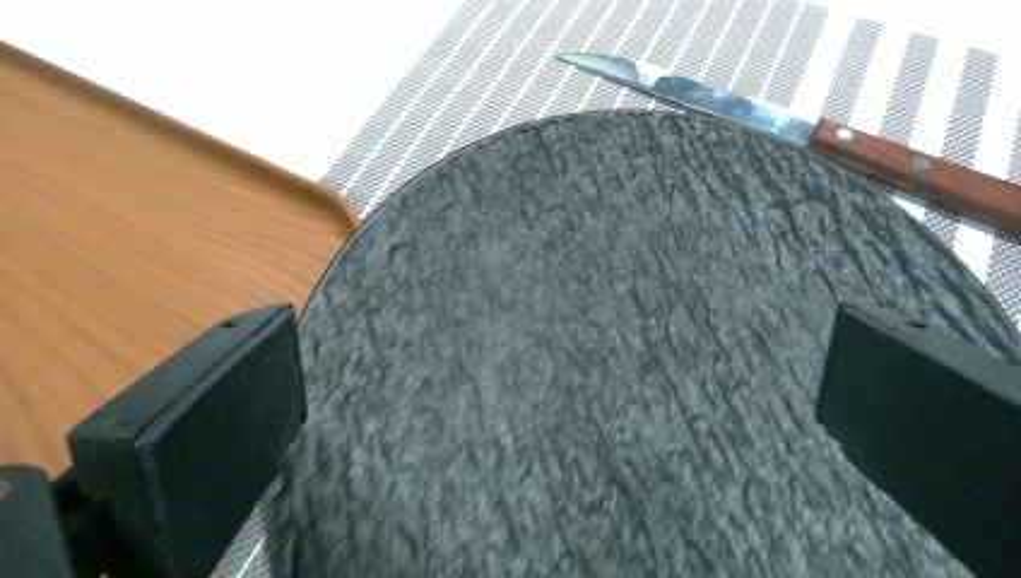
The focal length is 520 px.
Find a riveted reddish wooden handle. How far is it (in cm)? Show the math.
Pixel: (966, 191)
Endpoints: (913, 193), (927, 154)
Apparent span = √((927 − 913)² + (193 − 154)²) = 41 px
Physical span ≈ 1.4 cm
Depth = focal length × physical span ÷ apparent span = 520 × 1.4 ÷ 41 = 17.8 cm
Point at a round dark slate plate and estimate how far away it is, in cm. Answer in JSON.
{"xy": [569, 314], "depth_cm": 16.3}
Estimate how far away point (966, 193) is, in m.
0.18
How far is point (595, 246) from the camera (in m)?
0.17
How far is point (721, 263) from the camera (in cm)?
16.7
